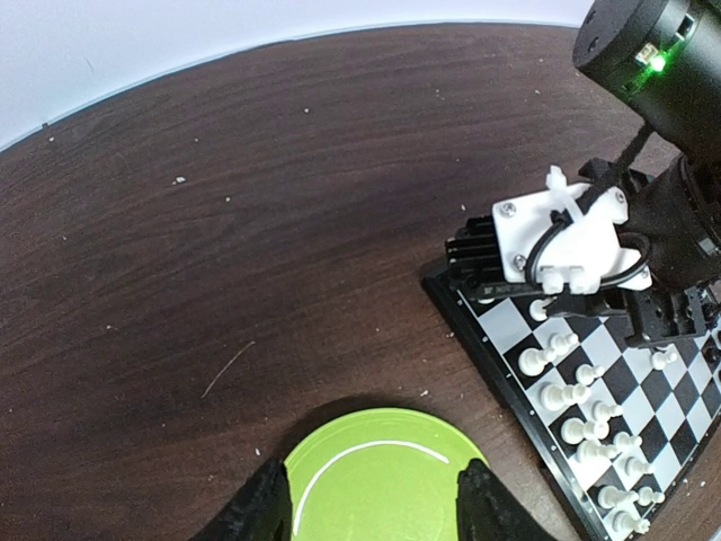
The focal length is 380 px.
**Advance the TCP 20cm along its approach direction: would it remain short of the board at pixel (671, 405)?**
no

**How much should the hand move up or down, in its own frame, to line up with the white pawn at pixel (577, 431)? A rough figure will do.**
It's 11cm down.

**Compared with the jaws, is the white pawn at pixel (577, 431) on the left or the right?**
Confirmed: right.

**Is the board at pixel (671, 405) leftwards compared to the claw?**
no

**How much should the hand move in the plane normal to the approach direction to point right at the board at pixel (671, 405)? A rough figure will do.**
Shift 26cm right and 11cm down.

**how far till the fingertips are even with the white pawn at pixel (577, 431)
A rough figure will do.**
About 11cm.

